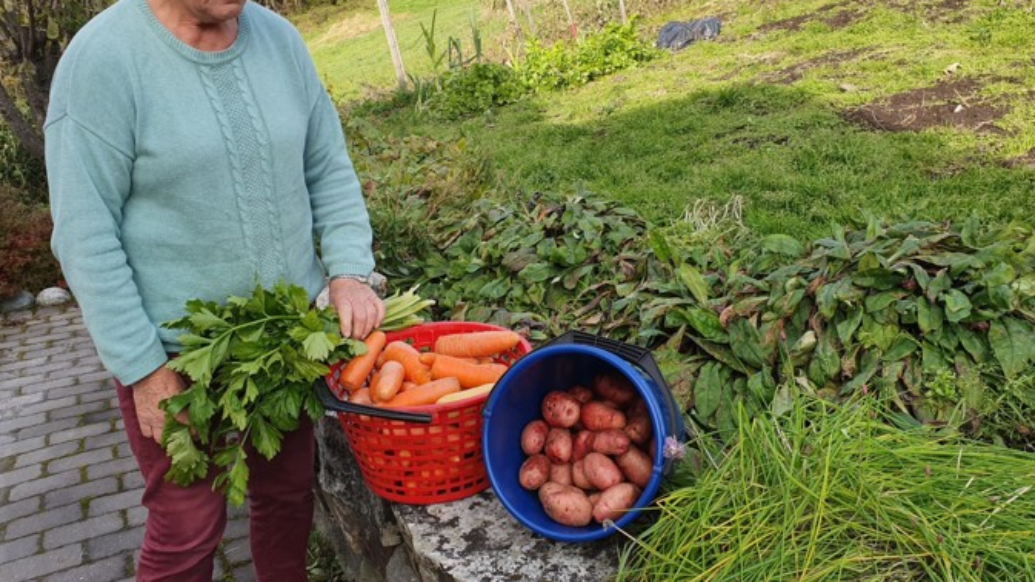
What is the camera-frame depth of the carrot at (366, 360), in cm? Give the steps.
Edges: (383, 332), (344, 389)
Actual span parallel to the image plane ≈ 18.0 cm
Span in the image = √((383 − 344)² + (389 − 332)²) = 69 px
Focal length ≈ 800 px
Depth = focal length × actual span / span in the image = 800 × 18.0 / 69 = 208.7 cm
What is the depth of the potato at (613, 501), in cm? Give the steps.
Edges: (592, 515), (639, 488)
Actual span parallel to the image plane ≈ 11.2 cm
Span in the image = √((639 − 592)² + (515 − 488)²) = 54 px
Depth = focal length × actual span / span in the image = 800 × 11.2 / 54 = 165.9 cm
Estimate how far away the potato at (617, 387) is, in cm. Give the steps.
Edges: (595, 379), (636, 398)
Actual span parallel to the image plane ≈ 10.5 cm
Span in the image = √((636 − 595)² + (398 − 379)²) = 45 px
Depth = focal length × actual span / span in the image = 800 × 10.5 / 45 = 186.7 cm
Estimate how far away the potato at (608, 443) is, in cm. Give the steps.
Edges: (587, 443), (631, 443)
Actual span parallel to the image plane ≈ 9.6 cm
Span in the image = 631 − 587 = 44 px
Depth = focal length × actual span / span in the image = 800 × 9.6 / 44 = 174.5 cm
